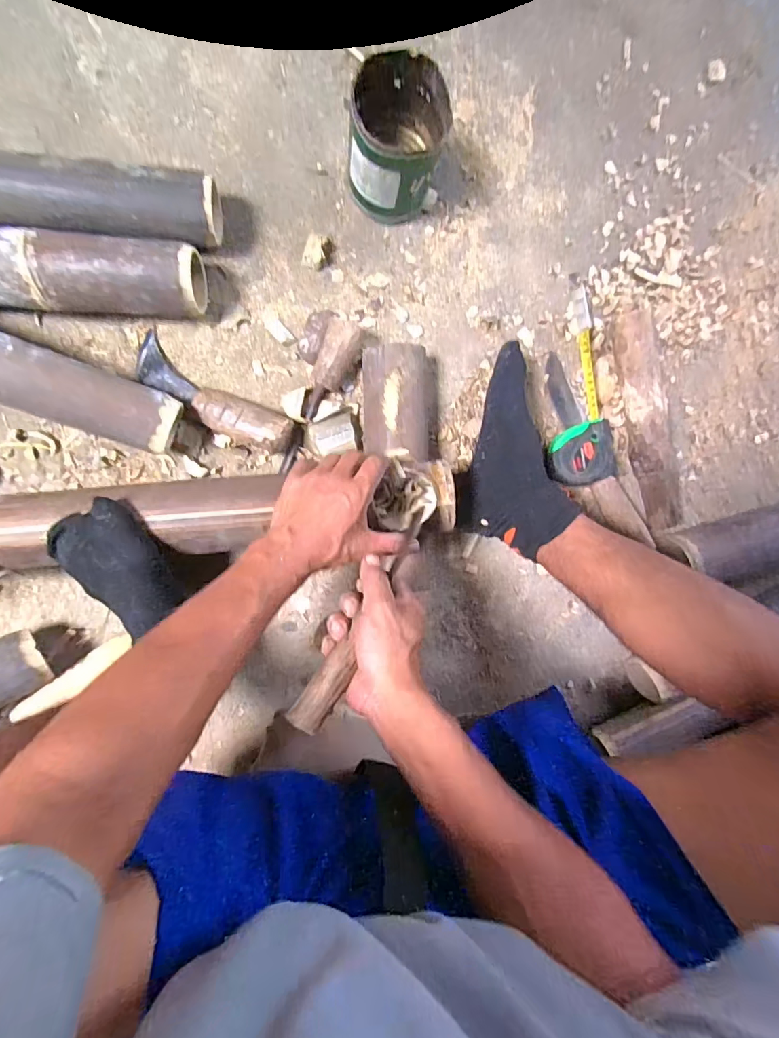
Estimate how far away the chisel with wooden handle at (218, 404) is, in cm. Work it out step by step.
Opposite edges: (139, 353), (287, 447)
Physical span: about 20.3 cm
Apparent span = sqrt((287 - 139)^2 + (447 - 353)^2) = 175 px
Focal length: about 460 px
Depth = focal length * physical span / apparent span = 460 * 20.3 / 175 = 53.4 cm
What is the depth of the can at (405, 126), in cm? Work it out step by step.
Opposite edges: (402, 49), (397, 224)
Physical span: about 19.2 cm
Apparent span = sqrt((402 - 397)^2 + (224 - 49)^2) = 175 px
Depth = focal length * physical span / apparent span = 460 * 19.2 / 175 = 50.5 cm
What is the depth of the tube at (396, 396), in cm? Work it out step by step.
Opposite edges: (386, 343), (386, 455)
Physical span: about 13.7 cm
Apparent span = 455 - 343 = 112 px
Depth = focal length * physical span / apparent span = 460 * 13.7 / 112 = 56.3 cm
